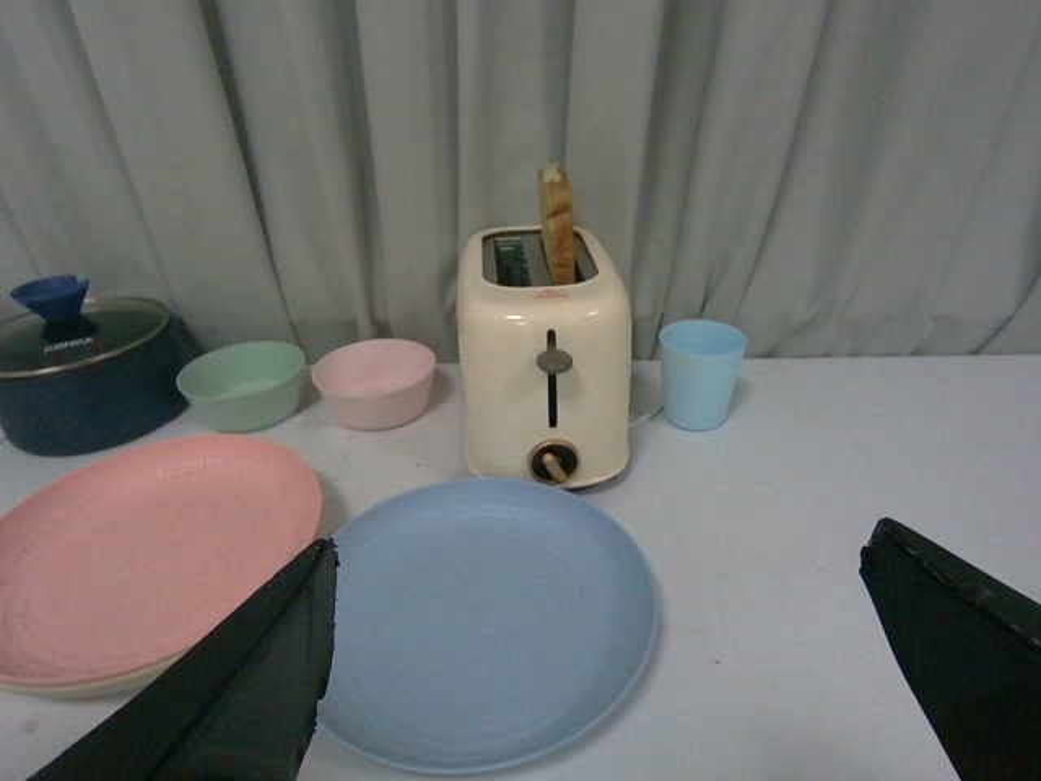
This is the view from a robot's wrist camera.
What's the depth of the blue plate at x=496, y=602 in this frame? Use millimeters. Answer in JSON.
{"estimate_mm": 423}

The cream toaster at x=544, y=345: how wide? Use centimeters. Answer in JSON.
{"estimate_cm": 12.4}

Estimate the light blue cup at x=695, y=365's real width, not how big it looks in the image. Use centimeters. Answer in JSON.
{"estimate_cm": 6.4}

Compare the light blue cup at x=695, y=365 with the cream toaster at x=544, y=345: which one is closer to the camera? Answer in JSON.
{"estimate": "cream toaster"}

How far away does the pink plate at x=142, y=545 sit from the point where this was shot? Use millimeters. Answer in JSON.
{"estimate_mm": 475}

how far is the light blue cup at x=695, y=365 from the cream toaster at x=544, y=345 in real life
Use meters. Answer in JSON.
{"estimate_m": 0.175}

